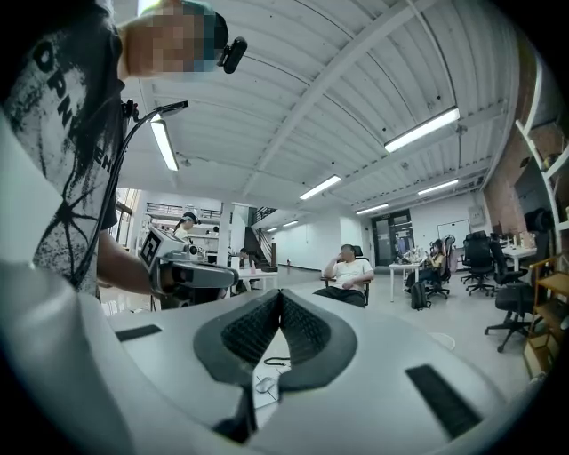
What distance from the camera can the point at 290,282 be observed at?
4460mm

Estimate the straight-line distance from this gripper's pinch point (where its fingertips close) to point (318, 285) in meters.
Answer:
4.551

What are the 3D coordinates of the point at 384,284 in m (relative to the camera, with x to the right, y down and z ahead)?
(3.018, 1.798, 3.239)

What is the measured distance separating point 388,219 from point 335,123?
4903mm

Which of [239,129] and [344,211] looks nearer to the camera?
[239,129]

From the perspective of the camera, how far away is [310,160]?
8.359 ft

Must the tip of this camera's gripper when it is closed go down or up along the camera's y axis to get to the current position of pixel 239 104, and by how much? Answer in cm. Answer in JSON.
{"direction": "up", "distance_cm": 162.8}

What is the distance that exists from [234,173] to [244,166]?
0.470 meters

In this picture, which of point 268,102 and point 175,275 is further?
point 268,102

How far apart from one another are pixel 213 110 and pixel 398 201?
220.21 inches

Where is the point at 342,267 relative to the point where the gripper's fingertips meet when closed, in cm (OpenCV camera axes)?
(88.1, 57.1, 171.6)

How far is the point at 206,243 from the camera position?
3.274 m

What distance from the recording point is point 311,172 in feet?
9.776

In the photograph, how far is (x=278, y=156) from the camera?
2.473 metres

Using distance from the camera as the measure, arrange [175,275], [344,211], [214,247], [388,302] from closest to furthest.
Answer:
[175,275]
[388,302]
[214,247]
[344,211]

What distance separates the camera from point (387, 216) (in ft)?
15.658

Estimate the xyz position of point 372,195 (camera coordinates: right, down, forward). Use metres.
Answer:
(3.050, -0.969, 4.012)

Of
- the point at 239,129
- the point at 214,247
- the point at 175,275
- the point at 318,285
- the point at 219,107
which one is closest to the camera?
the point at 175,275

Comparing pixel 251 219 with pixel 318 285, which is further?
pixel 251 219

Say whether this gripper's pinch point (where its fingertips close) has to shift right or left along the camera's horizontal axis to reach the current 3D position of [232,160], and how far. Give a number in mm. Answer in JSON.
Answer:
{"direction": "left", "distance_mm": 1032}

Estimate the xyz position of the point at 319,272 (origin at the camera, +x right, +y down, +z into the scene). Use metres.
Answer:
(1.519, 1.993, 5.297)

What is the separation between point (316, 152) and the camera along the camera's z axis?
231.8cm

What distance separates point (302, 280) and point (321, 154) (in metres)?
4.183

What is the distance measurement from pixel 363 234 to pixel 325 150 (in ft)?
13.656

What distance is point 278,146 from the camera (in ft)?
6.367

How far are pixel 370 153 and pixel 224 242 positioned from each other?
13.150 feet

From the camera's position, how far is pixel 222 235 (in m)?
3.486
